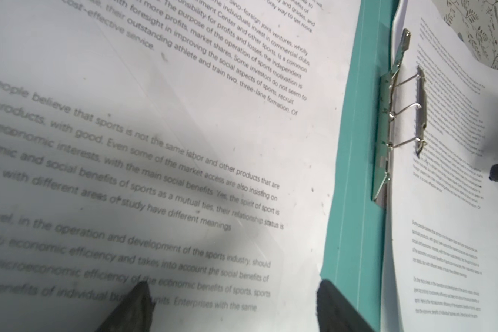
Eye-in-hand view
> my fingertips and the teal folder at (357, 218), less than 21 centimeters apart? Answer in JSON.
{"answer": true}
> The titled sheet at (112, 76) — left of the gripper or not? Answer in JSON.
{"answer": true}
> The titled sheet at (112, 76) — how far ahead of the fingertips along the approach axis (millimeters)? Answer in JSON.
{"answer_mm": 41}
